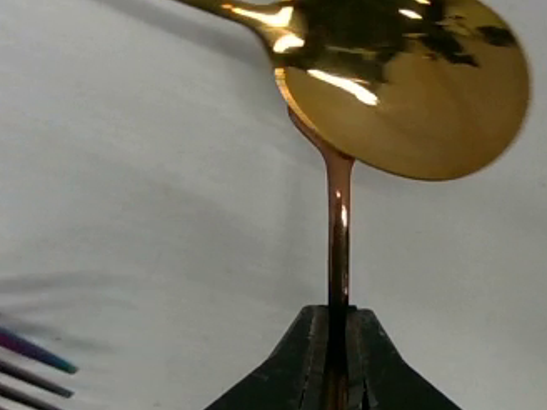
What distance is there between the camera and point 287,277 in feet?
0.618

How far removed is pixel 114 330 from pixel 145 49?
74mm

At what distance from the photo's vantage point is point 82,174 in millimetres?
164

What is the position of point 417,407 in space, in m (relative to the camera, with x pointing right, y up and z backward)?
(0.019, -0.027, -0.085)

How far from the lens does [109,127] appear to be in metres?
0.162

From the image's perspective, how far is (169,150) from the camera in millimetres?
168

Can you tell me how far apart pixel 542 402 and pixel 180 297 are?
0.478 feet

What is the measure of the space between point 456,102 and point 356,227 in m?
0.060

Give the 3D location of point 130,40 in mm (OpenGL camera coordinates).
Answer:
(-33, 38, -157)

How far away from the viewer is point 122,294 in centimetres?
17.6

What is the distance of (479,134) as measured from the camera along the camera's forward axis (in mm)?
142

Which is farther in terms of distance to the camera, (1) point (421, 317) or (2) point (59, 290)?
(1) point (421, 317)

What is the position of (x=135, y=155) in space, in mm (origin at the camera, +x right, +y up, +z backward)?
(-33, 12, -166)

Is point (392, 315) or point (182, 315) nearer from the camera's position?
point (182, 315)

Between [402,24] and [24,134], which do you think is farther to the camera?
[24,134]

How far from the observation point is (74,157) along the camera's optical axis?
0.162 metres

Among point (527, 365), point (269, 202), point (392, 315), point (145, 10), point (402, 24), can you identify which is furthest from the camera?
point (527, 365)

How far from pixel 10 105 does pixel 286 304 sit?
0.291 ft

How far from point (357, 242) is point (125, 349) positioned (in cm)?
7.1

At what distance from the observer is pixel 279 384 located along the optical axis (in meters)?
0.097

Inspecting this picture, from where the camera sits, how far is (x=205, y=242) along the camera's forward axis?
17.8 centimetres

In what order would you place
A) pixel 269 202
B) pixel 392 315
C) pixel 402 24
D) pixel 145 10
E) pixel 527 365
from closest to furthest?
pixel 402 24
pixel 145 10
pixel 269 202
pixel 392 315
pixel 527 365

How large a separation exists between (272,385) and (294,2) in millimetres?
82
